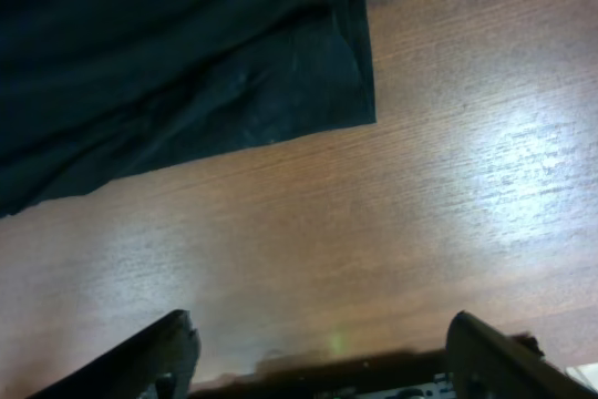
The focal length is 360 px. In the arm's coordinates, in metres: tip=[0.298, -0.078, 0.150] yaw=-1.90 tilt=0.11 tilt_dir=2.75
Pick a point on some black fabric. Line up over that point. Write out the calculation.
Black fabric: pixel (126, 88)
Spot straight below the gripper: (324, 130)
Gap right in the picture ≈ -0.121 m
Gap up in the picture ≈ 0.024 m
Picture right, in the arm's axes = (cos(yaw), sin(yaw)) = (cos(-1.90), sin(-1.90)) = (-0.323, -0.946)
Picture up, in the arm's axes = (-sin(yaw), cos(yaw)) = (0.946, -0.323)
Move = gap right × picture right + gap up × picture up = -0.121 × (-0.323, -0.946) + 0.024 × (0.946, -0.323) = (0.062, 0.107) m
Target = tip + move = (0.298, -0.078) + (0.062, 0.107) = (0.360, 0.029) m
Distance to move = √(0.062² + 0.107²) = 0.124 m
Lined up before moving (within 0.02 m)? 0.124 ≥ 0.02, so no
